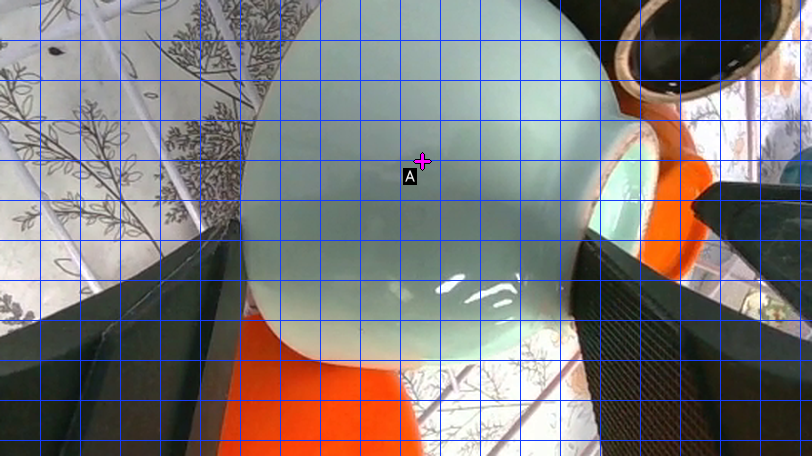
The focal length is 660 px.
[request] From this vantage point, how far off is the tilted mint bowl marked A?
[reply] roughly 13.1 cm
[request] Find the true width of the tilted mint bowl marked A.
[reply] roughly 9.9 cm
